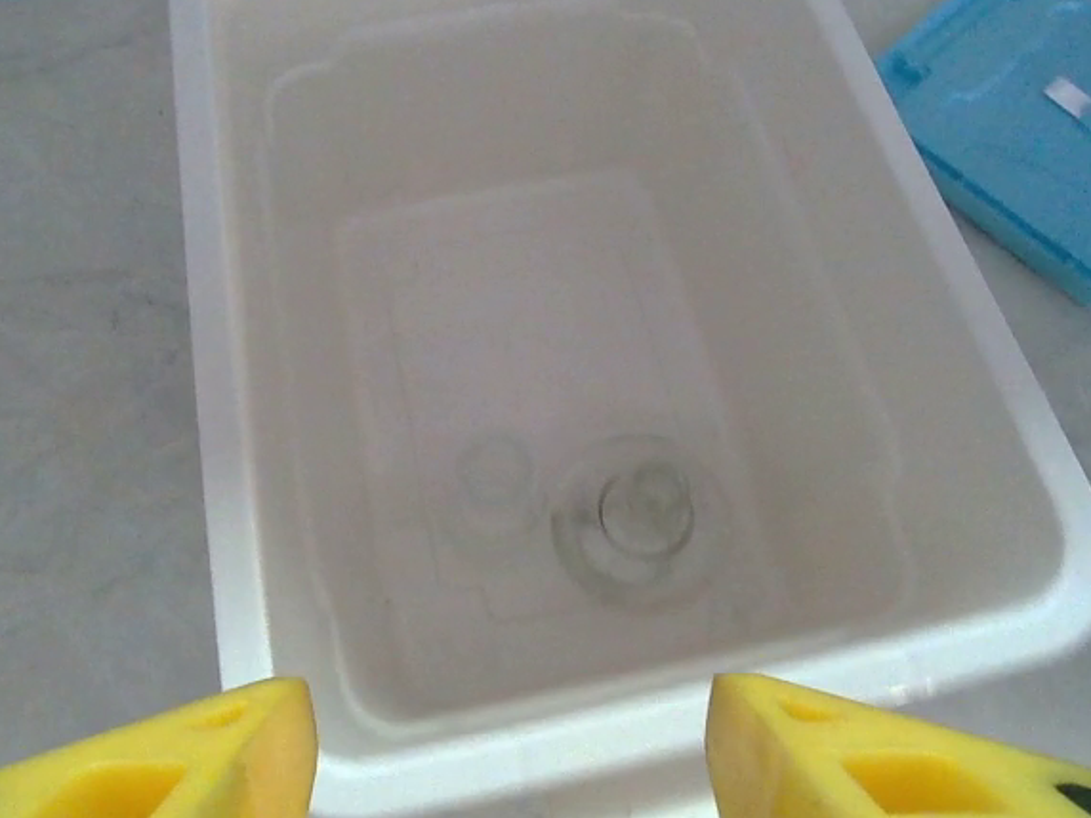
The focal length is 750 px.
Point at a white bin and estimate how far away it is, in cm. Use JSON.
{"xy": [538, 237], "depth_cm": 43.1}
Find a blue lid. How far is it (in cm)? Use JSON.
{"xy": [1004, 84], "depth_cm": 47.2}
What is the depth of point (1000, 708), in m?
0.344
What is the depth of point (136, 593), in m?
0.359
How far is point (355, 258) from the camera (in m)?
0.423
